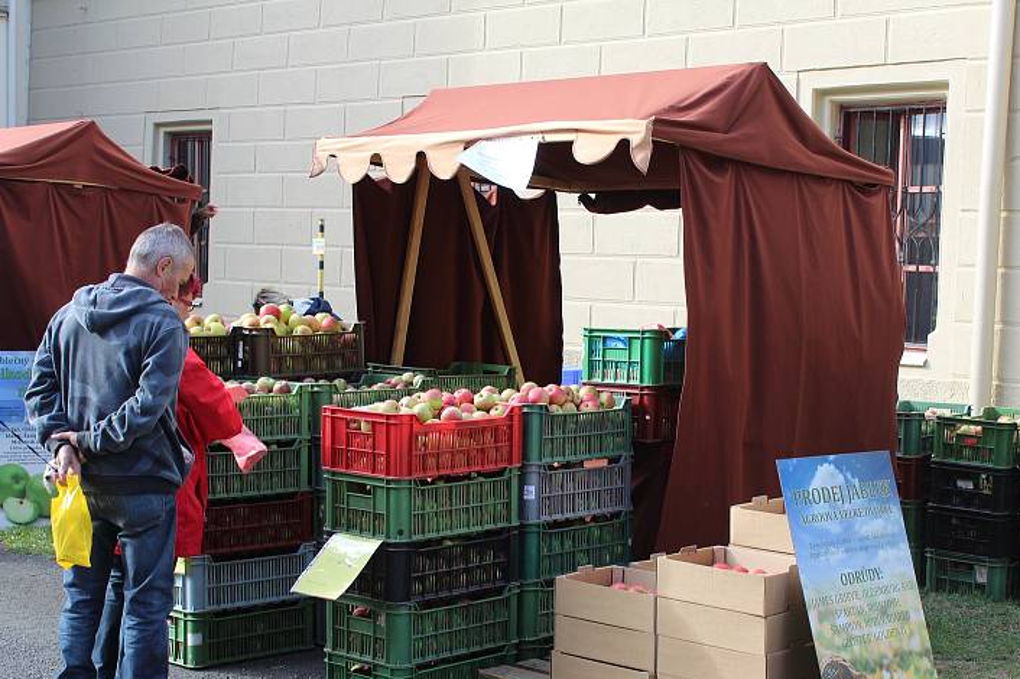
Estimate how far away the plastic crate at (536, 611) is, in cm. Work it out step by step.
Opposite edges: (536, 581), (536, 644)
Physical size ≈ 27.4 cm
Size in pixels = 644 - 581 = 63 px
Focal length ≈ 1520 px
Depth = focal length · physical size / size in pixels = 1520 · 27.4 / 63 = 661.1 cm
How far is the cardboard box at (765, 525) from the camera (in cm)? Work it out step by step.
Opposite edges: (729, 527), (789, 527)
Physical size ≈ 24.3 cm
Size in pixels = 789 - 729 = 60 px
Depth = focal length · physical size / size in pixels = 1520 · 24.3 / 60 = 615.6 cm
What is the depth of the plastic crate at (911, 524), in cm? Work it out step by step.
Opposite edges: (915, 501), (913, 547)
Physical size ≈ 27.7 cm
Size in pixels = √((915 - 913)² + (547 - 501)²) = 46 px
Depth = focal length · physical size / size in pixels = 1520 · 27.7 / 46 = 915.3 cm
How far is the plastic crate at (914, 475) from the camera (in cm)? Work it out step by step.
Opposite edges: (912, 456), (912, 501)
Physical size ≈ 26.6 cm
Size in pixels = 501 - 456 = 45 px
Depth = focal length · physical size / size in pixels = 1520 · 26.6 / 45 = 898.5 cm
